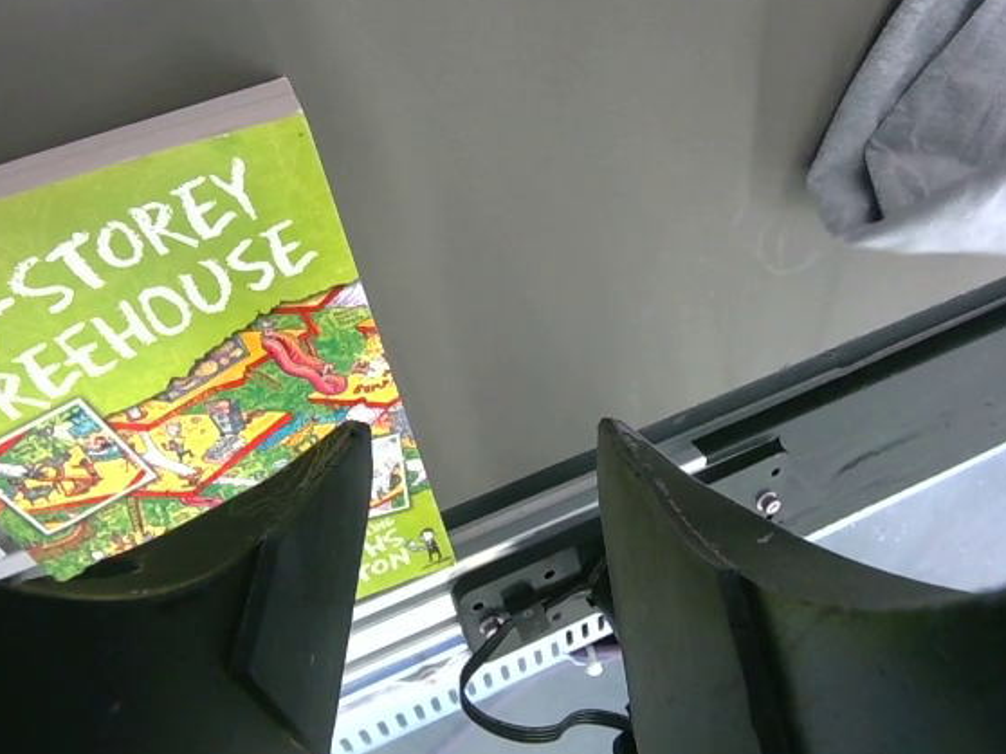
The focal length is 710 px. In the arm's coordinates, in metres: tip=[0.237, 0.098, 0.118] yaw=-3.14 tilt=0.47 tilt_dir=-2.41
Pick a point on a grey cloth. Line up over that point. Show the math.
Grey cloth: at (931, 157)
Where the gripper would land: (371, 243)
Offset right in the picture: about 0.255 m
Offset up in the picture: about -0.001 m
Picture right, in the arm's axes = (cos(yaw), sin(yaw)) = (cos(-3.14), sin(-3.14)) = (-1.000, -0.002)
Picture up, in the arm's axes = (-sin(yaw), cos(yaw)) = (0.002, -1.000)
Move = offset right * picture right + offset up * picture up = 0.255 * (-1.000, -0.002) + (-0.001) * (0.002, -1.000) = (-0.255, 0.000) m
Goal = tip + move = (0.237, 0.098) + (-0.255, 0.000) = (-0.018, 0.098) m
Length of the move = sqrt((-0.255)^2 + 0.000^2) = 0.255 m
Lined up to begin with (within 0.02 m)? 0.255 >= 0.02, so no
